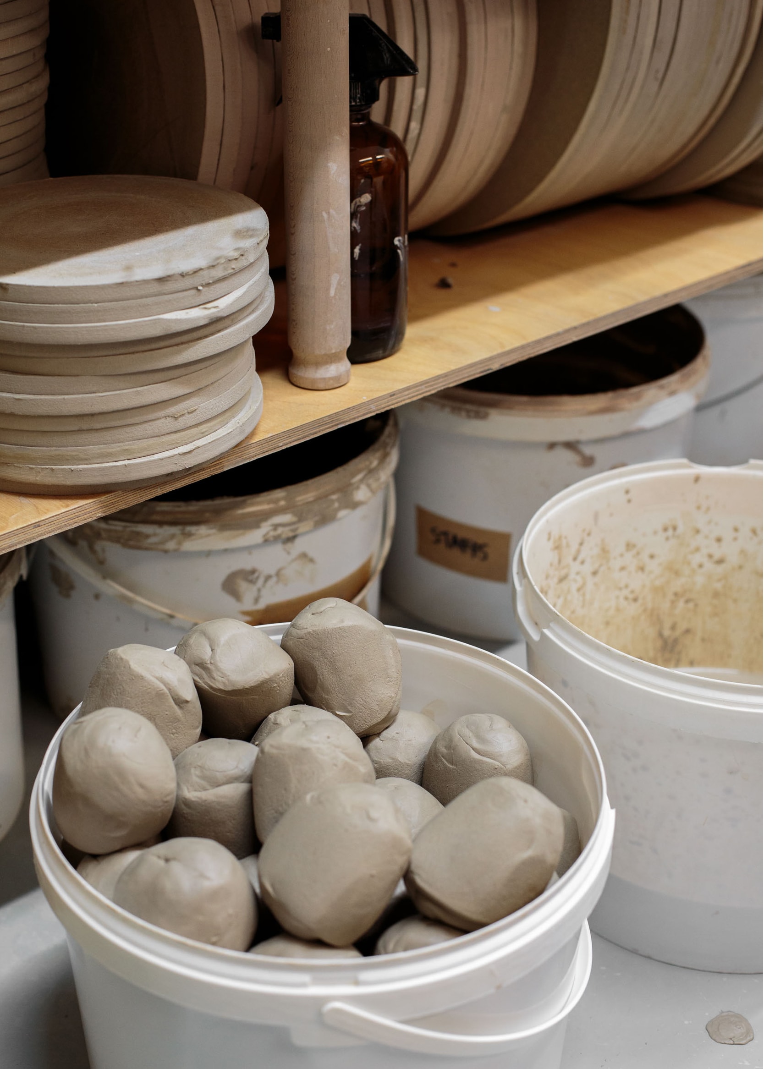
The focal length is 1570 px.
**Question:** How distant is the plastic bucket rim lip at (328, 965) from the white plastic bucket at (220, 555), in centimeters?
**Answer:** 42.9 centimeters.

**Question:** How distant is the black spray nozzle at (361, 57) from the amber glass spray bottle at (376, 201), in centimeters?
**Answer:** 10.6 centimeters.

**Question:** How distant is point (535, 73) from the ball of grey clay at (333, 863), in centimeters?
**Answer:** 74.0 centimeters.

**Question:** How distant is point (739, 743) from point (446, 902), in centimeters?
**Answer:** 26.2 centimeters.

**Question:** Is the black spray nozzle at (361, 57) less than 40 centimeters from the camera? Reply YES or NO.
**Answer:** NO.

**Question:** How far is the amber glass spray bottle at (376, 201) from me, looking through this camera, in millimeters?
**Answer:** 1085 millimeters.

